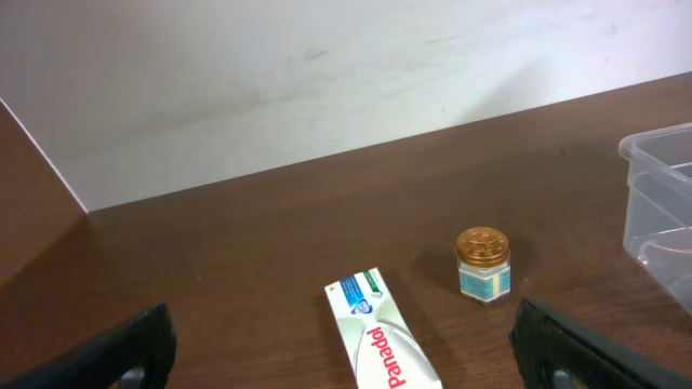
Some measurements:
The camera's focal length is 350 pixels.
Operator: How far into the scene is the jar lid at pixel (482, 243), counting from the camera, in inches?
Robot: 11 inches
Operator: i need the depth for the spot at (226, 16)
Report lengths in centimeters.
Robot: 53 centimeters
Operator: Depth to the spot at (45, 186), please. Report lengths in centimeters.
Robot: 63 centimeters
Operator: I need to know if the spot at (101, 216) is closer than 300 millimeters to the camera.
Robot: no
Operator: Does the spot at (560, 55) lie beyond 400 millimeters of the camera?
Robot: yes
